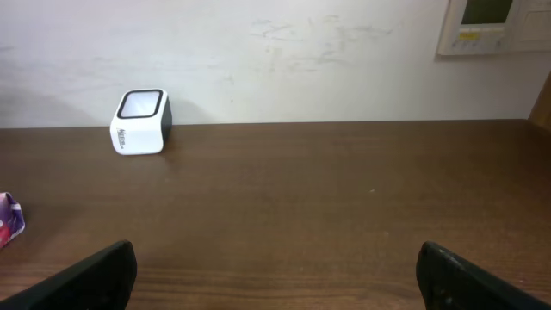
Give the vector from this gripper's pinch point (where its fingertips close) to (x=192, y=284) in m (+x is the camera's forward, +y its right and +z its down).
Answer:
(0.182, -0.080, 0.095)

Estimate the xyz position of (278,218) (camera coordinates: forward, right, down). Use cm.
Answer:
(35.7, 0.7, 8.2)

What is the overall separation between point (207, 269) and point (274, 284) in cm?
7.3

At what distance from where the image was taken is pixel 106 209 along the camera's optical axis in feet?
1.25

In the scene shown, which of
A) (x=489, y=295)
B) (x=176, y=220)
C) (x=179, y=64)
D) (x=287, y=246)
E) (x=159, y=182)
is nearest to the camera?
(x=489, y=295)

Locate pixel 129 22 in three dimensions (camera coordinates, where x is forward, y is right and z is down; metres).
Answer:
(0.531, -0.275, -0.252)

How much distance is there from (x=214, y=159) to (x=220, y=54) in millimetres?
219

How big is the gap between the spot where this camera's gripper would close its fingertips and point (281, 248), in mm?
231

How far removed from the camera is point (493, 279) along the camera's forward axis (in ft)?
0.22

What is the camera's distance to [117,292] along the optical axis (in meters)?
0.09

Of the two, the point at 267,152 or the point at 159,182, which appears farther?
the point at 267,152

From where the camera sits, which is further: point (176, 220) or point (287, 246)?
point (176, 220)

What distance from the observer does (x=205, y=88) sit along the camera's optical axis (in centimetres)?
59.5

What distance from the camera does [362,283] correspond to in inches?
10.75

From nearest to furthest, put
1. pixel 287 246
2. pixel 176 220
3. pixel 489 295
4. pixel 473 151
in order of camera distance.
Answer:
1. pixel 489 295
2. pixel 287 246
3. pixel 176 220
4. pixel 473 151

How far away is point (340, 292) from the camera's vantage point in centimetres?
26.5

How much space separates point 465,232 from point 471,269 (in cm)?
32.0

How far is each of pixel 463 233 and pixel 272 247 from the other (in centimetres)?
22.6

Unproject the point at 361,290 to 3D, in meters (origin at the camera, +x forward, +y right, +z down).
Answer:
(0.267, 0.085, 0.131)

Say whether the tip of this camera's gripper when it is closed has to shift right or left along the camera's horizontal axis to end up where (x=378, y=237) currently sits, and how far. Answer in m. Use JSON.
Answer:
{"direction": "right", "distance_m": 0.123}

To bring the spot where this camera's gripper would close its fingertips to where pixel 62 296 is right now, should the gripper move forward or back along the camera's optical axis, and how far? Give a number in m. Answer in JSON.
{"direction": "back", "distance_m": 0.030}

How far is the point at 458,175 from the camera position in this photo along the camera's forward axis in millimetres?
432

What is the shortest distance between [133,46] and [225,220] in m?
0.42

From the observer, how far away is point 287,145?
0.53 meters

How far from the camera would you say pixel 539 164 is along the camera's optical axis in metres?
0.46

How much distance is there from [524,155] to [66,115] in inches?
36.47

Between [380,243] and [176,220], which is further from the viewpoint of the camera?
[176,220]
